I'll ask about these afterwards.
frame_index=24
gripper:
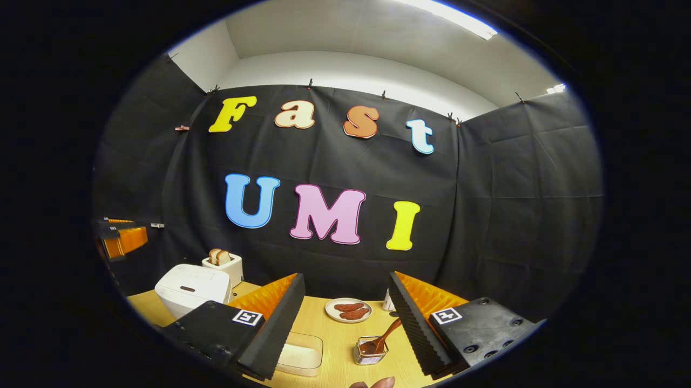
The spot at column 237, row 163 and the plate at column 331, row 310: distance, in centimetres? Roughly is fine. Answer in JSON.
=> {"value_cm": 96}
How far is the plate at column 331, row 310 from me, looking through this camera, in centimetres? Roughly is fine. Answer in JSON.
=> {"value_cm": 60}
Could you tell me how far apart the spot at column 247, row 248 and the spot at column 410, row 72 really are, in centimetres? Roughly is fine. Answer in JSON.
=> {"value_cm": 208}
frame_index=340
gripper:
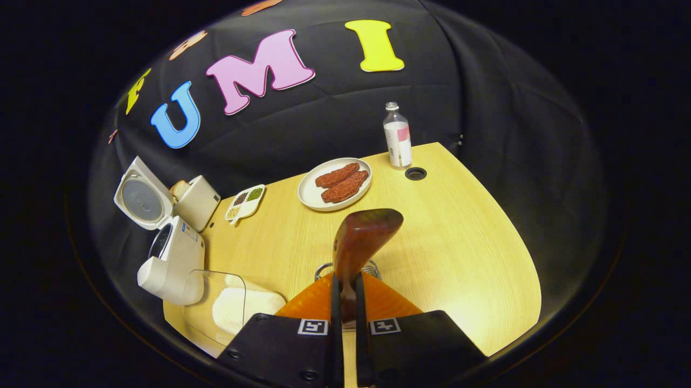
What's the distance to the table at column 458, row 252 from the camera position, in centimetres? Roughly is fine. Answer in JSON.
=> {"value_cm": 23}
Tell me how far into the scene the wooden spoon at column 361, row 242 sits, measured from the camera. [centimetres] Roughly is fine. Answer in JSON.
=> {"value_cm": 9}
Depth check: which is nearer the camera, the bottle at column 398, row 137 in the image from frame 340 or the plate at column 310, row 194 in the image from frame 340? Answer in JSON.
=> {"value": "bottle"}
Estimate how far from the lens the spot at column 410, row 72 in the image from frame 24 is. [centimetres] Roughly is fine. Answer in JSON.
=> {"value_cm": 116}
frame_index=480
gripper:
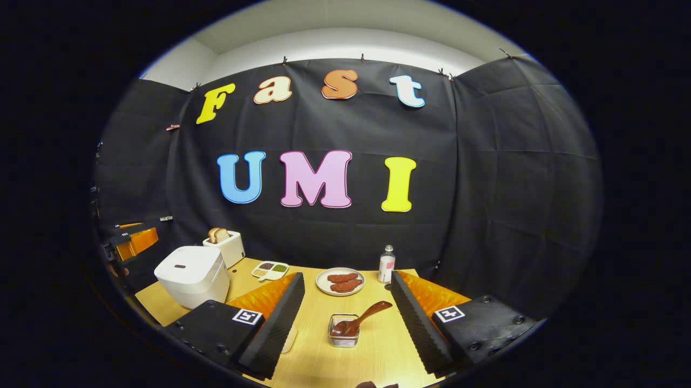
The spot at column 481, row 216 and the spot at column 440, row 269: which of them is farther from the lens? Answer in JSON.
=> {"value": "spot at column 440, row 269"}
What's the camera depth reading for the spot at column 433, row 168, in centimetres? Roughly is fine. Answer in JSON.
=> {"value_cm": 82}
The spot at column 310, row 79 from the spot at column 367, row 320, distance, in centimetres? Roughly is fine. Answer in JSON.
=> {"value_cm": 129}
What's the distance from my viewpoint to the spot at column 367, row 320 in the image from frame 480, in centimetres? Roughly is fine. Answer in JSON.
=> {"value_cm": 41}
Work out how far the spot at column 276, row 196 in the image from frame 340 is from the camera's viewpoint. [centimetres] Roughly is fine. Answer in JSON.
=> {"value_cm": 51}
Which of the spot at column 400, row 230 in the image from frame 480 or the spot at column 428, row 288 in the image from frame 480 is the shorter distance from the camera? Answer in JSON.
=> {"value": "spot at column 428, row 288 in the image from frame 480"}
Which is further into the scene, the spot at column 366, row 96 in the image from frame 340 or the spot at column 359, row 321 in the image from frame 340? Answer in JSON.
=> {"value": "spot at column 366, row 96 in the image from frame 340"}
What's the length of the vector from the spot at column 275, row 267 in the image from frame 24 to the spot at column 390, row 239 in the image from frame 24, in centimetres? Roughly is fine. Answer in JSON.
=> {"value_cm": 65}
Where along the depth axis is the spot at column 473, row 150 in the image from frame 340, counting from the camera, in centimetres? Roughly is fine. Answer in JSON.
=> {"value_cm": 57}
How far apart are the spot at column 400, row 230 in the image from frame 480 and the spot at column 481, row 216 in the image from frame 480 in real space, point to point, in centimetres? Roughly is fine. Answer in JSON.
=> {"value_cm": 43}
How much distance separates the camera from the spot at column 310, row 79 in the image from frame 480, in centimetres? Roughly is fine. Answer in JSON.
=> {"value_cm": 77}
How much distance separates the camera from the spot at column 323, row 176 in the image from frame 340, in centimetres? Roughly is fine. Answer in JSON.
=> {"value_cm": 48}
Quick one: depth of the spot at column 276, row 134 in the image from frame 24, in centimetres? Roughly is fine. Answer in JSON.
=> {"value_cm": 88}
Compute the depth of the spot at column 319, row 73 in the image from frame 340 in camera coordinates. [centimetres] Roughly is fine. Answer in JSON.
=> {"value_cm": 42}
